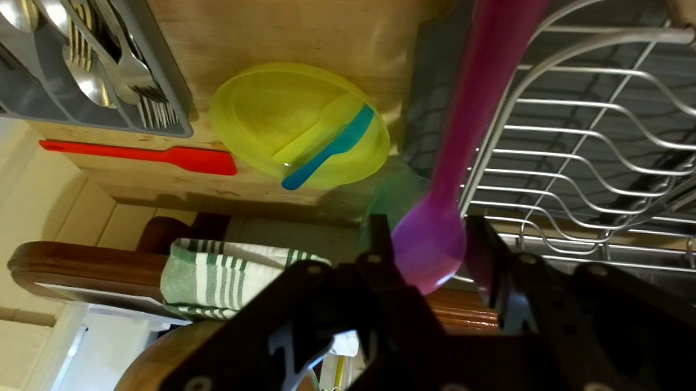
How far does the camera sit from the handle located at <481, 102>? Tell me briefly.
Its depth is about 126mm.
